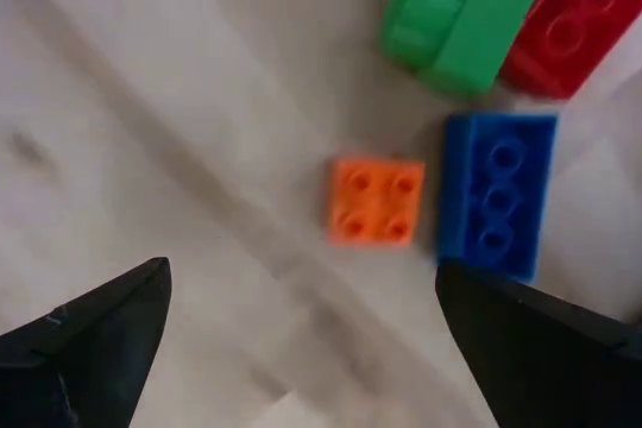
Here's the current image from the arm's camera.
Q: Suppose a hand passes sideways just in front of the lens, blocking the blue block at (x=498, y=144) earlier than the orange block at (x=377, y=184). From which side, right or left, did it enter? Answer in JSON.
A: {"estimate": "right"}
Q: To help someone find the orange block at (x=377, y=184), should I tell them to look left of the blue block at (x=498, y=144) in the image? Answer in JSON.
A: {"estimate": "yes"}
